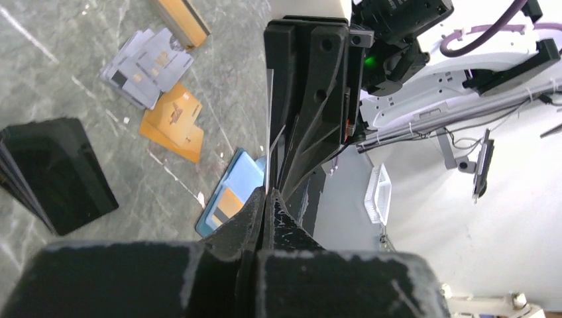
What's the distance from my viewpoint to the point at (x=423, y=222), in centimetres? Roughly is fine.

Maybe 156 centimetres.

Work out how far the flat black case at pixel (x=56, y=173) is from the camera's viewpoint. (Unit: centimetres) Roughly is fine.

That's 23 centimetres.

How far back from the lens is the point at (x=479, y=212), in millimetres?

1411 millimetres or so.

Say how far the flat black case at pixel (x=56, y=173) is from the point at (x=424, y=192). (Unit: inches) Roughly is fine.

They're about 58 inches apart.

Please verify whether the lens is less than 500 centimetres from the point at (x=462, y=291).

yes

